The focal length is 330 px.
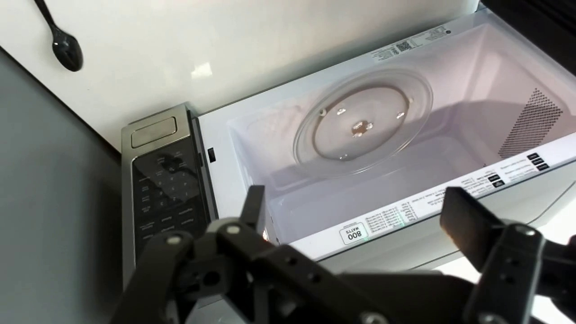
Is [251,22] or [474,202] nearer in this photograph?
[474,202]

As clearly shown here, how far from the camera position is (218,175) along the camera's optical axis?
17.39 inches

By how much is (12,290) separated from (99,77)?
262 millimetres

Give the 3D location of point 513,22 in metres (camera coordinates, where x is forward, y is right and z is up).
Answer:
(0.481, 0.323, 0.204)

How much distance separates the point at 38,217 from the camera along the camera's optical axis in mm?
379

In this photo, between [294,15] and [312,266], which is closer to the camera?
[312,266]

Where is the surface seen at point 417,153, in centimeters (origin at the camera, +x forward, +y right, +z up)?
(70.9, 27.3, 2.1)

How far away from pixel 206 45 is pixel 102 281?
1.114 ft

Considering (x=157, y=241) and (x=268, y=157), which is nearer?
(x=157, y=241)

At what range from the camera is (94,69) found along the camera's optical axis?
1.385 feet

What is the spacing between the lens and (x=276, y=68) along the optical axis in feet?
1.665

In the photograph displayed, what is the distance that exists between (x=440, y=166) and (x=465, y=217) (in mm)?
599

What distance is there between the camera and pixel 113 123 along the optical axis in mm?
494

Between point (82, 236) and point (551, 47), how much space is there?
0.660 m

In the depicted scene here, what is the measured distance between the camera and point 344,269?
16.60 inches

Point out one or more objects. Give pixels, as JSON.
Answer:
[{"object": "glass turntable", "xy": [362, 124]}]

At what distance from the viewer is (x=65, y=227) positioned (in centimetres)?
40.9

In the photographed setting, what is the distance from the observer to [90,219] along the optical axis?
45.6 centimetres
